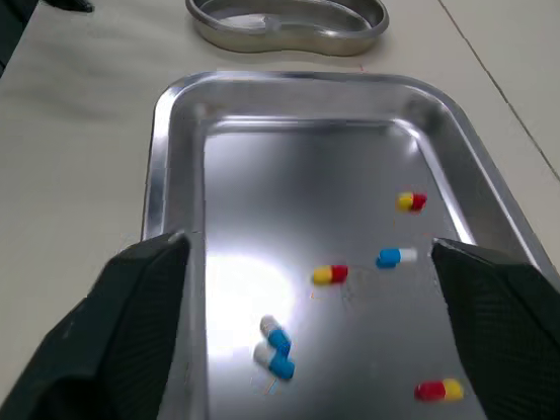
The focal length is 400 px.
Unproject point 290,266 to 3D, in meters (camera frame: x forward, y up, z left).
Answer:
(0.225, -0.033, -0.006)

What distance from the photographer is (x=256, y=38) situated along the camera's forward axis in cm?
32.6

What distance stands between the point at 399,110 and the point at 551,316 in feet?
0.816

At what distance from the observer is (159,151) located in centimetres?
23.1

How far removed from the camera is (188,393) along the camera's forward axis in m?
0.173

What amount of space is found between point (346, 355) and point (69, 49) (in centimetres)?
30.5

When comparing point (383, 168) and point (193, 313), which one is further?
point (383, 168)

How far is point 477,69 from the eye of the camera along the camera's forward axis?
0.378 meters

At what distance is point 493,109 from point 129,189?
1.008 ft

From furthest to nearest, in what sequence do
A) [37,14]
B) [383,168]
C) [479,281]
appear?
[37,14] → [383,168] → [479,281]

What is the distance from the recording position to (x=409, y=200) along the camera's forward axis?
26.5 cm

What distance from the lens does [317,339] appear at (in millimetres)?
202

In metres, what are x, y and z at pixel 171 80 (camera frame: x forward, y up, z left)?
(0.303, 0.099, 0.083)

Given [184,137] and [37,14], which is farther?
[37,14]

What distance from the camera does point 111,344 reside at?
0.057 metres

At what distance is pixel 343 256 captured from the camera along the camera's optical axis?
0.770 feet

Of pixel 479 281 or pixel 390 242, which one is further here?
pixel 390 242

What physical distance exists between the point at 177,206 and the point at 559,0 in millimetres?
569

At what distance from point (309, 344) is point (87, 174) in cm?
16.6

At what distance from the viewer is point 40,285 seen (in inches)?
7.78

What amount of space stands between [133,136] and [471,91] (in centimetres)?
29.1

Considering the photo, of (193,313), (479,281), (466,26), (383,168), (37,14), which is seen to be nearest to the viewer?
(479,281)

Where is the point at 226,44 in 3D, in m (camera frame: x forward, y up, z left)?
(0.327, 0.137, 0.044)
